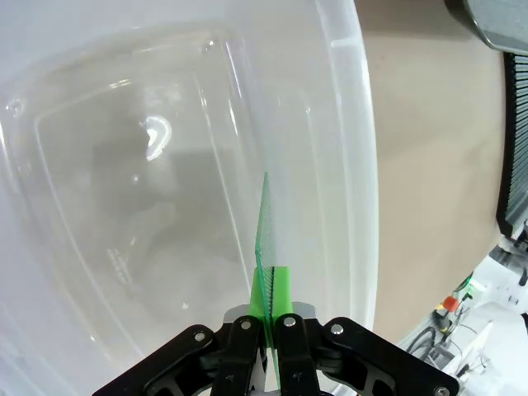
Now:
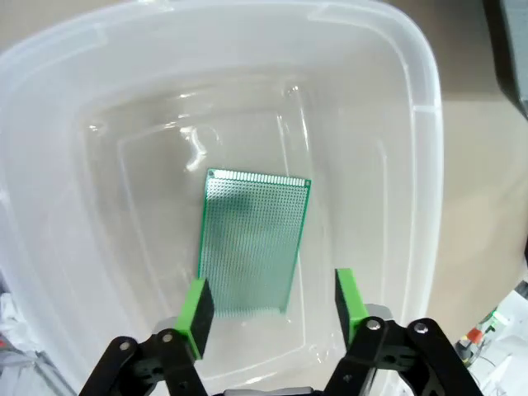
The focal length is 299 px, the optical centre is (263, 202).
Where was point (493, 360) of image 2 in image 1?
[474, 327]
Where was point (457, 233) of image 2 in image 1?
[417, 196]
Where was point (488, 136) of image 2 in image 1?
[444, 94]
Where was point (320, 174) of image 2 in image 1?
[249, 136]
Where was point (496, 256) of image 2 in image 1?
[464, 221]
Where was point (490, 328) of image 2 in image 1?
[467, 296]
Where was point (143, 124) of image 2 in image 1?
[56, 100]
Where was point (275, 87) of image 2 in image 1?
[191, 47]
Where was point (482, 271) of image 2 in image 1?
[450, 236]
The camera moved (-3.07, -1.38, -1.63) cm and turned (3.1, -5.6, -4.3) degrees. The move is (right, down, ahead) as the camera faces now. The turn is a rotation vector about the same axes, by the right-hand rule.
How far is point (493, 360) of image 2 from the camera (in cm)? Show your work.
In image 1: (474, 327)
Lens distortion: too large to triangulate
Depth by eye ≈ 89.2 cm
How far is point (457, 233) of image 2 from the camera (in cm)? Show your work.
In image 1: (417, 196)
Lens distortion: too large to triangulate
Depth by eye ≈ 32.9 cm
